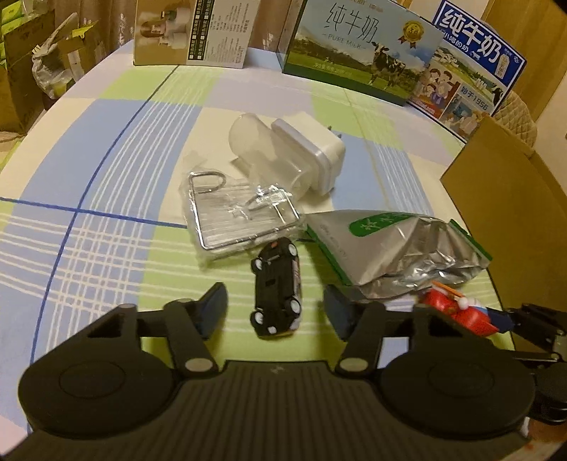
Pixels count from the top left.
Find the real distance, not the image one, between point (x=167, y=147) and point (x=383, y=208).
224 millimeters

Along the viewing direction, how far away is point (x=364, y=253)?
174 millimeters

camera distance: point (x=466, y=150) less than point (x=253, y=132)? Return a boolean.
False

From this vantage point, how far off is point (x=335, y=398)?
49 millimeters

Compute the norm of the vector from point (x=335, y=398) to point (x=62, y=246).
199 millimeters

What is the Euclidean distance between point (x=364, y=253) and point (x=466, y=150)?
252 millimeters

How much farther than point (x=62, y=246) is point (x=383, y=208) from the camera?
112 millimeters

Estimate how far from the lens point (x=167, y=147) is.
230 millimeters

